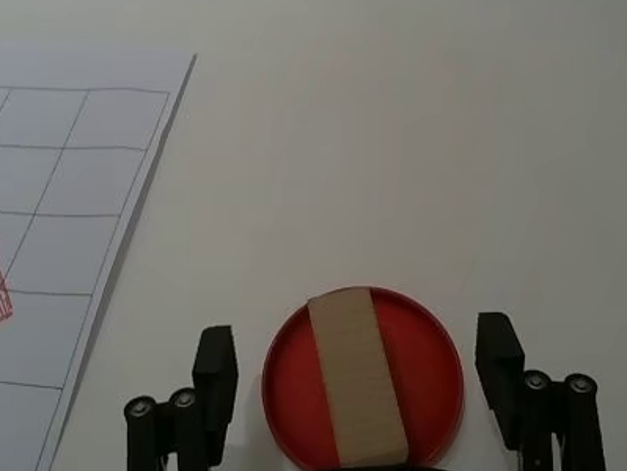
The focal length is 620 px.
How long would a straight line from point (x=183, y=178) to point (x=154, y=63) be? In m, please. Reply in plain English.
My estimate is 0.068 m.
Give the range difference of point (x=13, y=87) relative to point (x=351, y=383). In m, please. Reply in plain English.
Point (x=13, y=87) is farther by 0.120 m.
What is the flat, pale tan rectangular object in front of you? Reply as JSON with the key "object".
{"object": "wooden block"}
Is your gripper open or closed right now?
It is open.
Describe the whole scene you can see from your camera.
A round red dish holding a flat wooden block sits on a pale surface, between two black gripper fingers. On the left is a sheet of white paper printed with a grid, with a bit of red marking at its edge.
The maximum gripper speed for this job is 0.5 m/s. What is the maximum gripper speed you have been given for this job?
The maximum gripper speed is 0.5 m/s.
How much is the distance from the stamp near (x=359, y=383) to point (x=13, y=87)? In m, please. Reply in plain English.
Estimated: 0.224 m.
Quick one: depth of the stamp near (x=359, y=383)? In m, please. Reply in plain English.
I'd say 0.170 m.
